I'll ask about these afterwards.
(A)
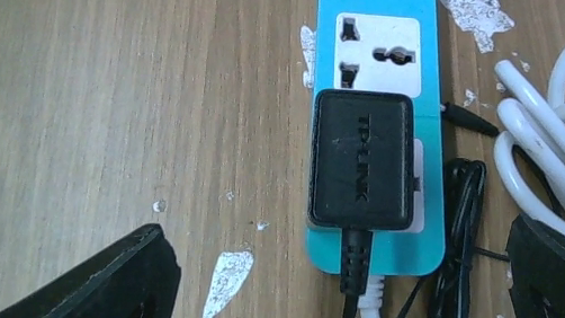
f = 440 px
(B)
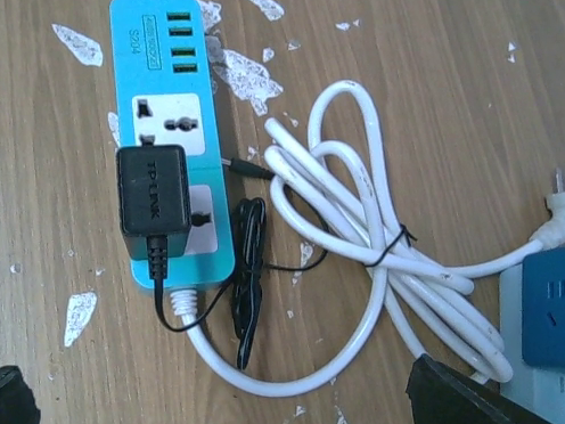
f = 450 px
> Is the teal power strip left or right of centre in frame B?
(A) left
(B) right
(A)
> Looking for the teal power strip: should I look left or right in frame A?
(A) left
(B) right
(B)
